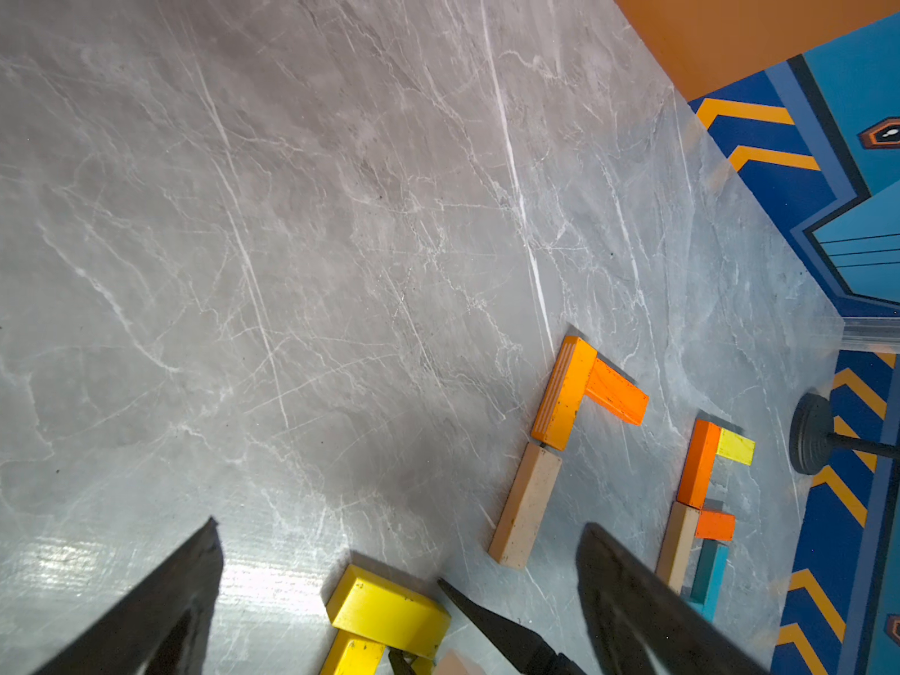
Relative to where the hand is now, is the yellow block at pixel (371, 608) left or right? left
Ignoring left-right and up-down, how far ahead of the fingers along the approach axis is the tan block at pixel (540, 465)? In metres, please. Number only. 0.161
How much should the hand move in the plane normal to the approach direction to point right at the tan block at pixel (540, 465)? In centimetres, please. right by 11.0, down by 13.7
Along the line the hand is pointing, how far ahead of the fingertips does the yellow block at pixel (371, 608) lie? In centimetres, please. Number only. 7.7
